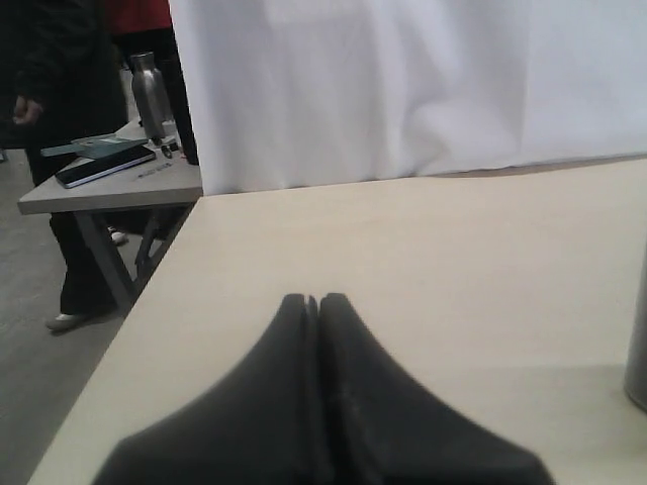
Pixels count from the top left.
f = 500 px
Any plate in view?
No

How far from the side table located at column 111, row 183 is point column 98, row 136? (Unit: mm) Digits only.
282

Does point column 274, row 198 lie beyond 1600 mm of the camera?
No

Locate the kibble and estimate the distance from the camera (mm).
No kibble visible

